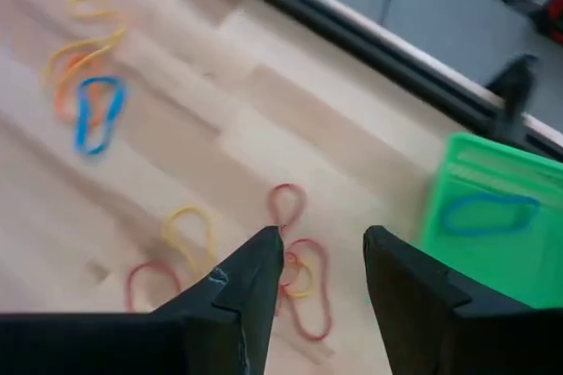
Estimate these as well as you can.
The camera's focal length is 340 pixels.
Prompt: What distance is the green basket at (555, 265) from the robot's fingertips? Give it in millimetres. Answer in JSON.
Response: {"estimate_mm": 249}

